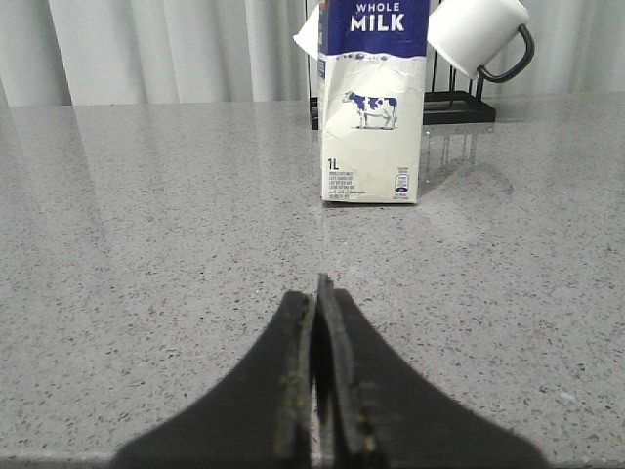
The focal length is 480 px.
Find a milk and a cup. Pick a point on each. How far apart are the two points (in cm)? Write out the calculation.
Milk: at (372, 41), depth ≈ 32.2 cm
Cup: at (467, 29), depth ≈ 51.7 cm
Offset in the image plane ≈ 14.9 cm
Depth offset = 51.7 − 32.2 = 19.5 cm
Distance = √(offset in the image plane² + depth offset²) = √(14.9² + 19.5²) = 24.5 cm
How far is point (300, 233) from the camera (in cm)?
33.7
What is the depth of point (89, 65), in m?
0.745
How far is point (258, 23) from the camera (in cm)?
71.0
